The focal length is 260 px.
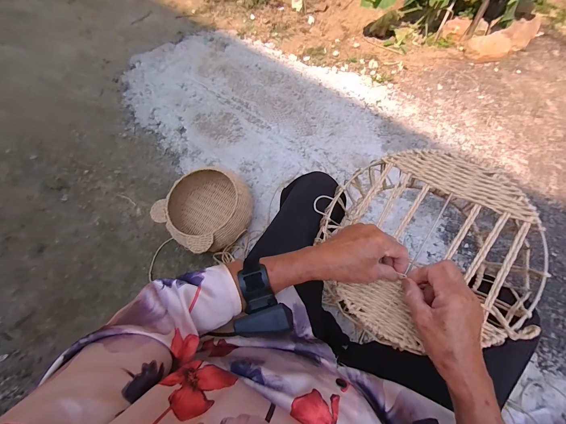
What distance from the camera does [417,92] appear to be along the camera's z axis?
1261 millimetres

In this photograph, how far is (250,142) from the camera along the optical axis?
1.135 meters

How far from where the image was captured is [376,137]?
3.750 ft

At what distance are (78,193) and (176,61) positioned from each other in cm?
85.4

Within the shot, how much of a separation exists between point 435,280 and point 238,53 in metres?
1.525

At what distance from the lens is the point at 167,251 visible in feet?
3.079

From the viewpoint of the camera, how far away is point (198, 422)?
20.6 cm

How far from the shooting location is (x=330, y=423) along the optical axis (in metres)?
0.250

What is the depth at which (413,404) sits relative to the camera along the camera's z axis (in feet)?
1.121

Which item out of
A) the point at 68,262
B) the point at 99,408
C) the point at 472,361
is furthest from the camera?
the point at 68,262

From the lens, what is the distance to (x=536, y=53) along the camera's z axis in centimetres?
136.9

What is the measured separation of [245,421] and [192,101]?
1326 millimetres

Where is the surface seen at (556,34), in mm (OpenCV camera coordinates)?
(1539, -998, 1440)

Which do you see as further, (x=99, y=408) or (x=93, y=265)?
(x=93, y=265)

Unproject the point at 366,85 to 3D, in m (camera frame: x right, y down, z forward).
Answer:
(0.421, -0.641, 1.295)

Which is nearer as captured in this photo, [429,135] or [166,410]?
[166,410]

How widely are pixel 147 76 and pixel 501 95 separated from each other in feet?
5.839

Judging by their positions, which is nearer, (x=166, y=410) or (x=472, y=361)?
(x=166, y=410)

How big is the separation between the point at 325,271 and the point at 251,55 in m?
1.458

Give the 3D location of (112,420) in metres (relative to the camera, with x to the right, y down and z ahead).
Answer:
(-0.115, 0.141, 0.172)

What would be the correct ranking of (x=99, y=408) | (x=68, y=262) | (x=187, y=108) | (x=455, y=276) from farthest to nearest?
(x=187, y=108) > (x=68, y=262) > (x=455, y=276) > (x=99, y=408)

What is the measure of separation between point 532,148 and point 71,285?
1.911 meters

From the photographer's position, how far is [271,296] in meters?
0.322
